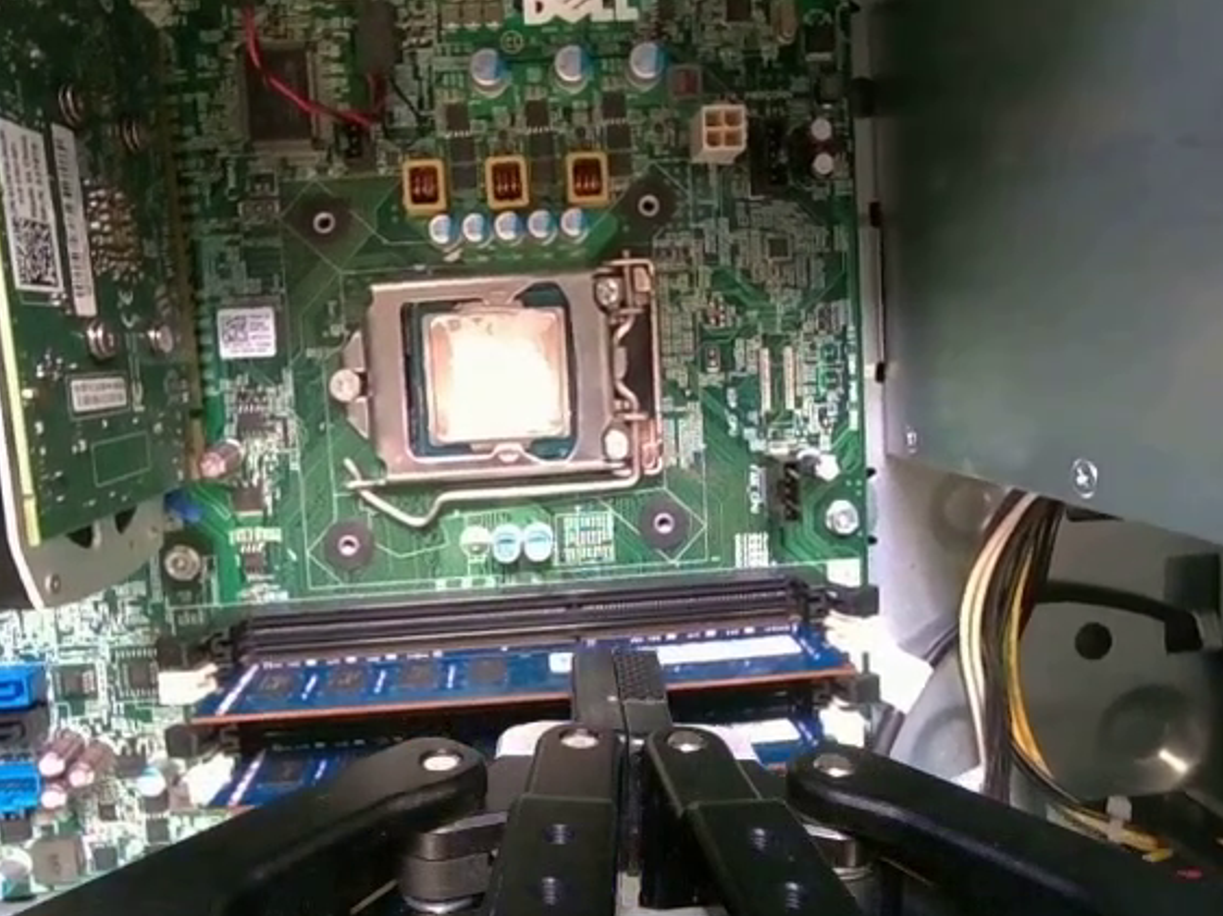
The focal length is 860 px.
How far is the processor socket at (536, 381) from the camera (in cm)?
19.9
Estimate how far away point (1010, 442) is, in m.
0.163
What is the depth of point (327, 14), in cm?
19.4
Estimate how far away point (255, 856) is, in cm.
8.7
